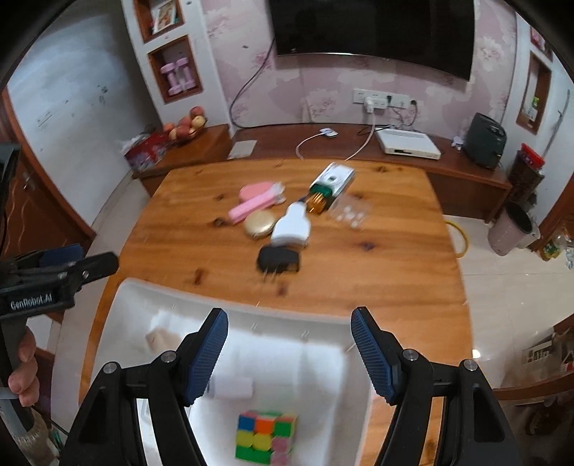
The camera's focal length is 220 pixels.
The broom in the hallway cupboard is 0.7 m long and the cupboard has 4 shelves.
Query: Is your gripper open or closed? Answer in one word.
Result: Open
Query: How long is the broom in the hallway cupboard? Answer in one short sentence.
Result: The broom is 0.7 m long.
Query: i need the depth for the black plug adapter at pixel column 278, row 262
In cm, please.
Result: 30.1
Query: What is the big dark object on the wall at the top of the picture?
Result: A flat screen
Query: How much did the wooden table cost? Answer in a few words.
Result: I can't tell its price.
